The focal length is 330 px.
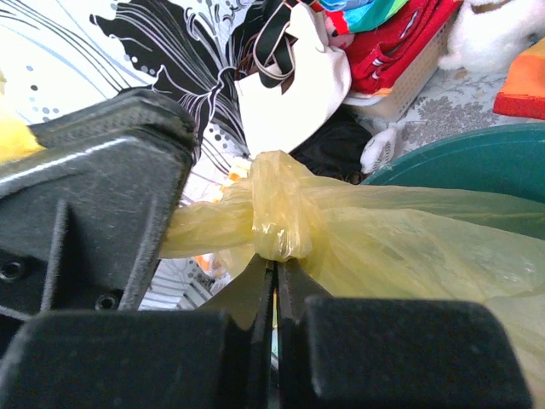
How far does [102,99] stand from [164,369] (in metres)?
0.696

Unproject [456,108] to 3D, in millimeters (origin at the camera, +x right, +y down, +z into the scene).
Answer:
(316, -173, 565)

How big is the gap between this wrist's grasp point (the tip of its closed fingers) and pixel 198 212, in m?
0.040

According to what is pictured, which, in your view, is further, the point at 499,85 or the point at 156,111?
the point at 499,85

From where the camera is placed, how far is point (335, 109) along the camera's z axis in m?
0.592

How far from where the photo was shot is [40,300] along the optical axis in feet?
0.332

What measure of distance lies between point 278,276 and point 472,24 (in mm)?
586

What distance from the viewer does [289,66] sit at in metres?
0.667

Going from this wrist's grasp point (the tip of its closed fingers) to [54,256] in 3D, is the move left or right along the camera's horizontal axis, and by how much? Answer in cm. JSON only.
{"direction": "left", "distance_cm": 6.1}

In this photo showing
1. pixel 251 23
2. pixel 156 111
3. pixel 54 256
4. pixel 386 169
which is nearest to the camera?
pixel 156 111

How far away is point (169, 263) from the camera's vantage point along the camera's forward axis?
78.3 centimetres

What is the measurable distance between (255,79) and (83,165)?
27.30 inches

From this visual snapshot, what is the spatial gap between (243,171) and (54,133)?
673 mm

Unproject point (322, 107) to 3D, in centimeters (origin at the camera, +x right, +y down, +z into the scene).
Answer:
(8.7, -18.3, 59.6)

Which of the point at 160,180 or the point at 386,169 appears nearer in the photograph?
the point at 160,180

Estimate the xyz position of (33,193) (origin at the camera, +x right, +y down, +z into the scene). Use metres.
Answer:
(-0.058, -0.004, 0.079)

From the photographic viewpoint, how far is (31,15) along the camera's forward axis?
0.520 meters

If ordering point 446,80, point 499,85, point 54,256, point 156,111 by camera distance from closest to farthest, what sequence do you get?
point 156,111 → point 54,256 → point 499,85 → point 446,80

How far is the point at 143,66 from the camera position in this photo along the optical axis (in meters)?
0.641

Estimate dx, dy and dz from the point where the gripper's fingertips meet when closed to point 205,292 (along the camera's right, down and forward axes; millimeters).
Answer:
(-158, 176, 621)

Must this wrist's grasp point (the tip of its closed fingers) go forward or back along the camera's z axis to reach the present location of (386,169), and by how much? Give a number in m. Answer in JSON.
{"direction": "forward", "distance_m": 0.097}

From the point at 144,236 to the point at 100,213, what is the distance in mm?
12

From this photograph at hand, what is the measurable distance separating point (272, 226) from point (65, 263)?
66 millimetres

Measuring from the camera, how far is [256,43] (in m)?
0.633

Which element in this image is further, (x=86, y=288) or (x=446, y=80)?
(x=446, y=80)

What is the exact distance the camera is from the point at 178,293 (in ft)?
2.686

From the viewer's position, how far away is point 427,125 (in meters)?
0.587
